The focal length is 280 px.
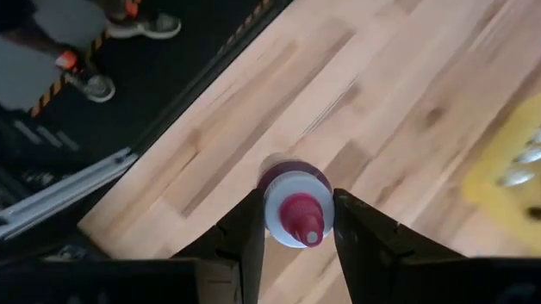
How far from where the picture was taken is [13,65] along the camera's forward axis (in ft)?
1.167

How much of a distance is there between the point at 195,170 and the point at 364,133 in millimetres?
226

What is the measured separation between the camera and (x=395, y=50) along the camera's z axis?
385 millimetres

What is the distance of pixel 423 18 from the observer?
394 millimetres

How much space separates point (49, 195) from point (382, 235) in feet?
1.089

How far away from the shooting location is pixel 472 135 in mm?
376

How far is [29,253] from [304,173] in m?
0.315

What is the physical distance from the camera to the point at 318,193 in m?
0.105

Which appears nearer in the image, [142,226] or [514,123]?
[142,226]

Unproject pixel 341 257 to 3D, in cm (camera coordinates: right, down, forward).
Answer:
(2.3, 3.4, 8.9)

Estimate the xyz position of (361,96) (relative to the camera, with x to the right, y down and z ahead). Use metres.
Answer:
(0.122, -0.074, 0.375)

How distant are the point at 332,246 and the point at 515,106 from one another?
1.060 ft

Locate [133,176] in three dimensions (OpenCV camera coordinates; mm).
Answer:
(-170, 30, 349)

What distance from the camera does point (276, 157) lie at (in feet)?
1.182

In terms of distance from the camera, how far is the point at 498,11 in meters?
0.402

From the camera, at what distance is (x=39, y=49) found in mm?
359

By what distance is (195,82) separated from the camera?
365 mm

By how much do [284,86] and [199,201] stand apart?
185 millimetres

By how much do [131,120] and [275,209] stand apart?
314 millimetres

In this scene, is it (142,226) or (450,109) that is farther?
(450,109)
